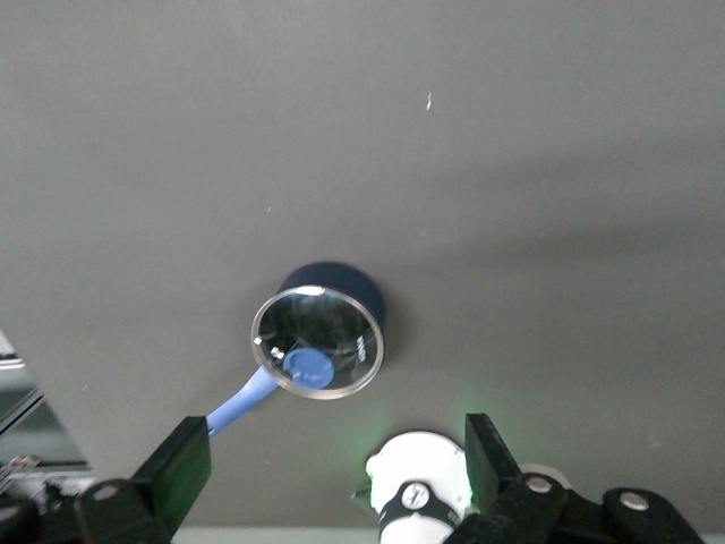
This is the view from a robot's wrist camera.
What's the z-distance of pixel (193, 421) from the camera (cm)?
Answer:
14.2 centimeters, roughly.
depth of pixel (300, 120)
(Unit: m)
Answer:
I'd estimate 0.517 meters.
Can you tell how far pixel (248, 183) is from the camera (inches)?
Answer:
That's 22.1 inches.
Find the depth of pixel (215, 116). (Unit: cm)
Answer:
52.7 centimeters.
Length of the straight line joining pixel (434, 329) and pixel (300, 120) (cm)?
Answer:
33.2 centimeters or so.
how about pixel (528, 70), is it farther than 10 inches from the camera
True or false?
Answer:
true
